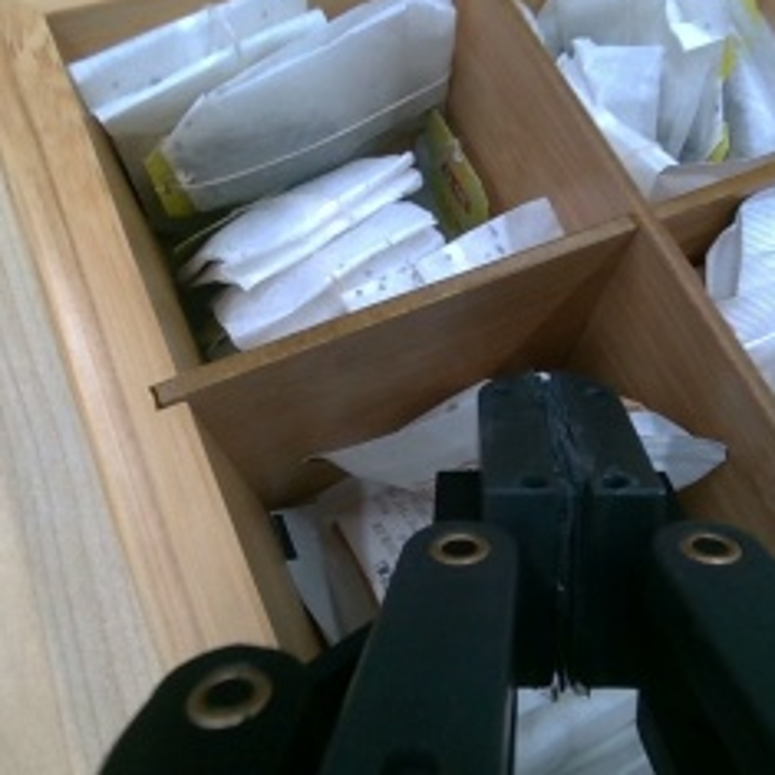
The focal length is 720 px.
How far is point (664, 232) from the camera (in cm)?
10.6
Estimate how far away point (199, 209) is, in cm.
13.6
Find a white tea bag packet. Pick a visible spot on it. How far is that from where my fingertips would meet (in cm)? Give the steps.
Where the fingertips would meet: pixel (540, 421), depth ≈ 11.2 cm
White tea bag packet: pixel (265, 136), depth ≈ 12.5 cm
Forward = object depth - fingertip depth = 12.5 - 11.2 = 1.3 cm
Right of the fingertips ≈ -4.7 cm
Down from the fingertips ≈ -4.9 cm
Total distance = √(forward² + right² + down²) = √(1.3² + (-4.7)² + (-4.9)²) = 6.9 cm
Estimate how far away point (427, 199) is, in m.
0.140
